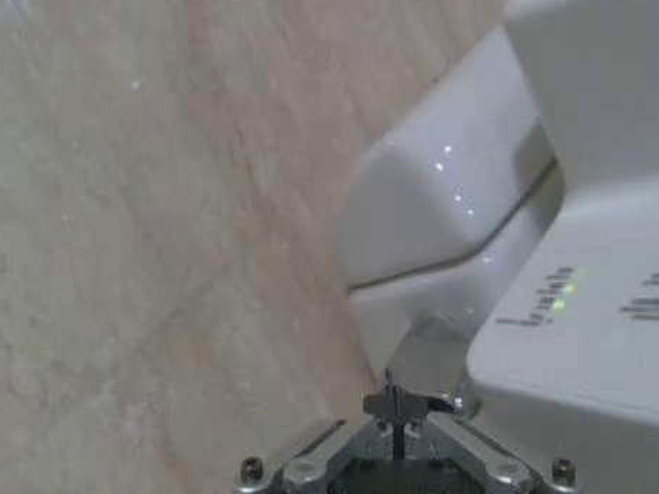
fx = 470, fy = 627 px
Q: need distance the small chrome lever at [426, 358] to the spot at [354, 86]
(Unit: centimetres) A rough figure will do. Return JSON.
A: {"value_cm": 24}
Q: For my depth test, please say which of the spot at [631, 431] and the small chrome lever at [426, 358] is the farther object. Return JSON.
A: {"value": "small chrome lever at [426, 358]"}
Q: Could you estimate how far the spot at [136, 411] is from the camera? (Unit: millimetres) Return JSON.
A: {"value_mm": 306}
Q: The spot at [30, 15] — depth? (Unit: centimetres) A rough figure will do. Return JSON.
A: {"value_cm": 33}
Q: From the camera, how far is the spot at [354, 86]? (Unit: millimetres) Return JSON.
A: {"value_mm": 420}
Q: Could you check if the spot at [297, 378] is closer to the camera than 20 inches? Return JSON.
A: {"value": true}
